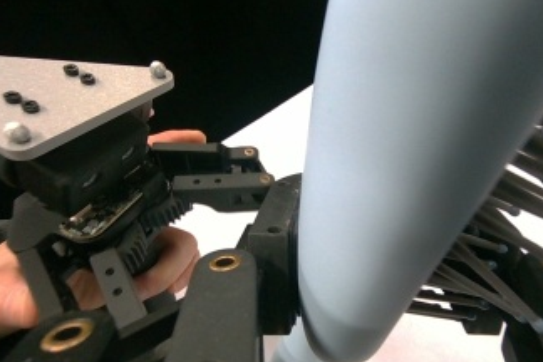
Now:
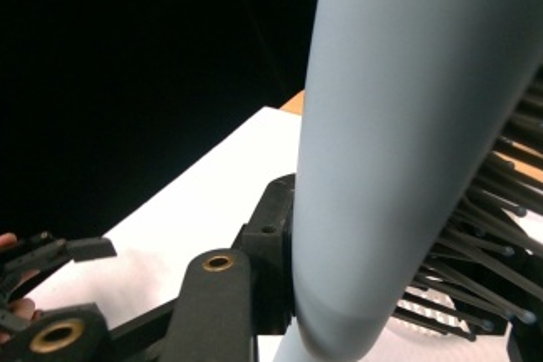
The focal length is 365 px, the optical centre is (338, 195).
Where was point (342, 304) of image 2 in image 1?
moved
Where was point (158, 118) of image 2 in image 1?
[266, 75]
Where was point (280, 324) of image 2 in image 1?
on the gripper
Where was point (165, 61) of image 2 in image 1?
[279, 20]
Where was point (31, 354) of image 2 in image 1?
on the gripper
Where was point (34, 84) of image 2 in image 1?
[168, 30]
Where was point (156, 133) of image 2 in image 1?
[263, 90]
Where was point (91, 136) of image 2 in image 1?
[208, 85]
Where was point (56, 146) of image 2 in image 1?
[178, 90]
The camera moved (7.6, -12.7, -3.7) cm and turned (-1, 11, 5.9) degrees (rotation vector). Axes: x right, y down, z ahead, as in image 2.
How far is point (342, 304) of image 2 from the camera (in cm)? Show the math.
In image 1: it moved, so can't triangulate
Depth by eye ≈ 7.4 cm
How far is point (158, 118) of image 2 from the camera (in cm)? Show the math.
In image 1: (266, 75)
Lens distortion: small
With the camera's turn undone = (266, 75) rotated by (1, -11, -5.9) degrees = (175, 72)
Parallax in y = 72 − 118 = -46 px
Pixels from centre = 72 − 195 = -123 px
Depth = (focal length × move down − pixels from centre × move ahead) / parallax = (365 × (-12.7) − (-123) × (-3.7)) / (-46) = (-4635.5 − 455.1) / (-46) = -5090.6 / (-46) = 110.7 cm
